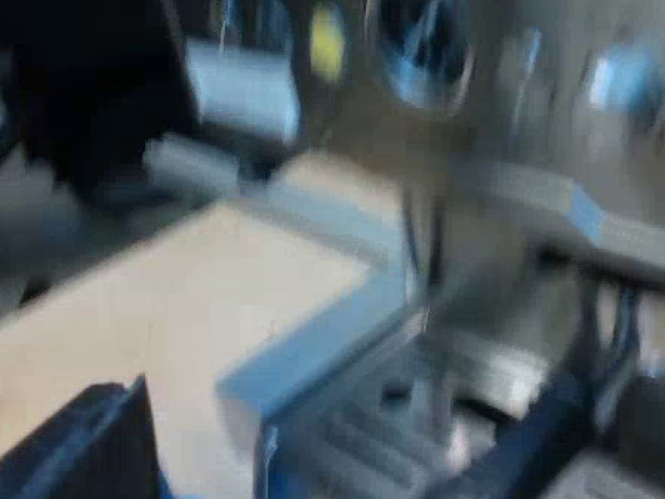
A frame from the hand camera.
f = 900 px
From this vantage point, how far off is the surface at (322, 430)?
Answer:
478 mm
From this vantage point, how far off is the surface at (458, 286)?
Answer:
504 mm
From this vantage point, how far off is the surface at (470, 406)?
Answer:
472 mm
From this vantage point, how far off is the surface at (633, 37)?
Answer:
215 mm
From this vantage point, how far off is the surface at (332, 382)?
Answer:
518 mm
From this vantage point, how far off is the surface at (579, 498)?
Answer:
406 mm
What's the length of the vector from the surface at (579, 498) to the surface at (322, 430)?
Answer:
138 mm
